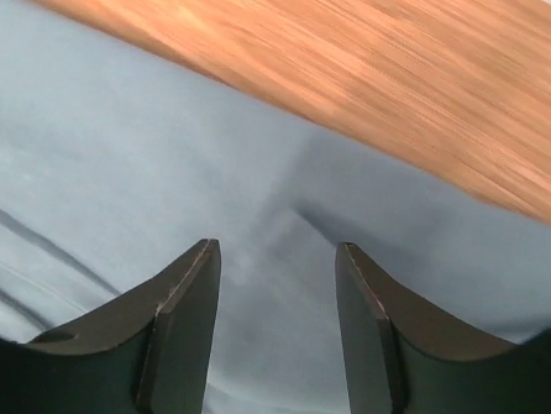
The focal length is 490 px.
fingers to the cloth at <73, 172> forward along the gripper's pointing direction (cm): 6.0
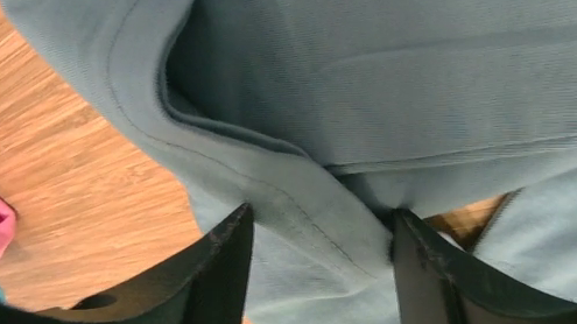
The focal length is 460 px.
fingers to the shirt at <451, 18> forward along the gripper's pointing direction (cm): 1.5
